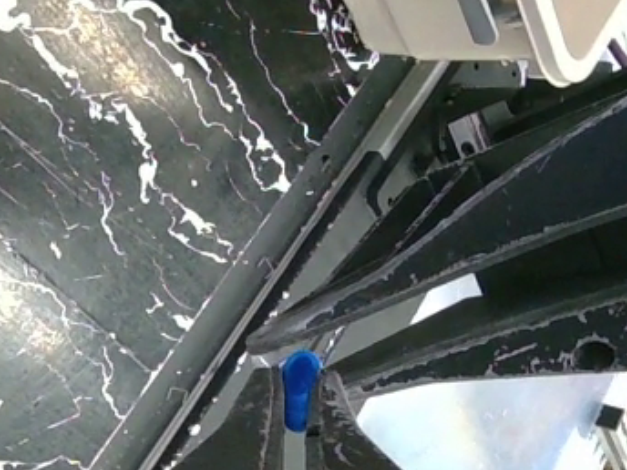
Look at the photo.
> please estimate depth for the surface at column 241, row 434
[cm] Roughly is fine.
11 cm.
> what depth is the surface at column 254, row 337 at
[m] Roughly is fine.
0.19 m.
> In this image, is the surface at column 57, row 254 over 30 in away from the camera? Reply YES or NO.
NO.
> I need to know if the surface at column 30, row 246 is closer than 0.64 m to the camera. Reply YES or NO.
YES.
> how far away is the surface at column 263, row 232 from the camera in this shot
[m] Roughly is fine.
0.44 m.
